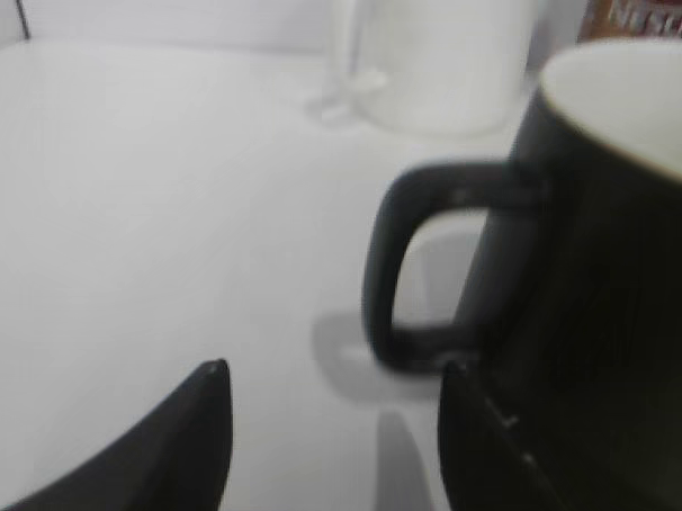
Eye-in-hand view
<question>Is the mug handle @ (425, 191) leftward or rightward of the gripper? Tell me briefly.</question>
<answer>Looks like right.</answer>
